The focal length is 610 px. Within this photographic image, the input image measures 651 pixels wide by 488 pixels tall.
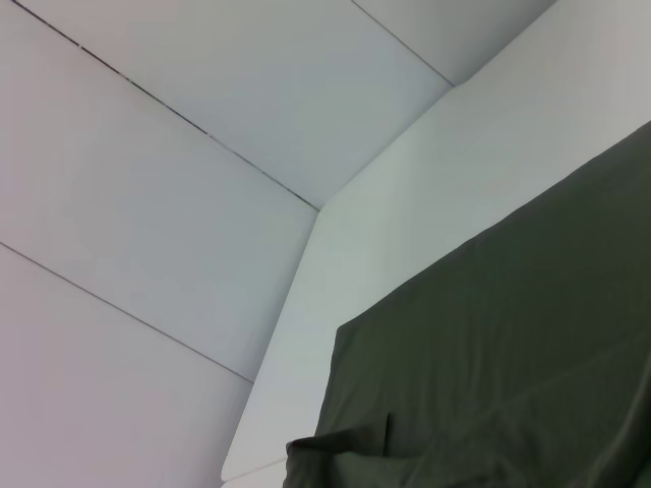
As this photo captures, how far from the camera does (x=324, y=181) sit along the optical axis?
1175mm

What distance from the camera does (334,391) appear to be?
0.730m

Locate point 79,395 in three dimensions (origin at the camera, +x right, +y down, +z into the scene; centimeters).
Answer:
(-35.9, 21.4, 88.7)

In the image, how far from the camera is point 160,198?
1054 millimetres

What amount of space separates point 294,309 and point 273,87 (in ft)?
1.233

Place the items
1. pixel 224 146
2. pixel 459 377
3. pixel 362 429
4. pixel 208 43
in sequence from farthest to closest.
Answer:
1. pixel 224 146
2. pixel 208 43
3. pixel 362 429
4. pixel 459 377

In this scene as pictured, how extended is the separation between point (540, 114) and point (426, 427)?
14.55 inches

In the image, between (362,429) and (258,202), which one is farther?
(258,202)

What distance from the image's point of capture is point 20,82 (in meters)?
0.990

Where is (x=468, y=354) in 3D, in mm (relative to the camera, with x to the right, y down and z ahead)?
(120, 95, 544)

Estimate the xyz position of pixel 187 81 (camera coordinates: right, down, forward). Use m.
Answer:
(-0.247, -0.282, 1.063)

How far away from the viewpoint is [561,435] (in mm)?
407

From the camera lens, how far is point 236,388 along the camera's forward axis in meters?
1.017

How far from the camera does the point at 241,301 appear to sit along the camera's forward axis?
1076 millimetres

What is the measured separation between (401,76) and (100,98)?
1.664ft

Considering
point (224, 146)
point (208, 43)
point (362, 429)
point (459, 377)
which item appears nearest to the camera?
point (459, 377)

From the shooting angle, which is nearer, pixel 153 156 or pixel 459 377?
pixel 459 377

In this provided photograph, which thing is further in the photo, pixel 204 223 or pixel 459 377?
pixel 204 223

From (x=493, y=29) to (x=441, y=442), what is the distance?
2.066 ft

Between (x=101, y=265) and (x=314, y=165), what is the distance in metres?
0.417

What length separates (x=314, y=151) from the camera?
3.696ft

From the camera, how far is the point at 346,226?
104.1 centimetres

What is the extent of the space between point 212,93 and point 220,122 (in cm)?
6.0
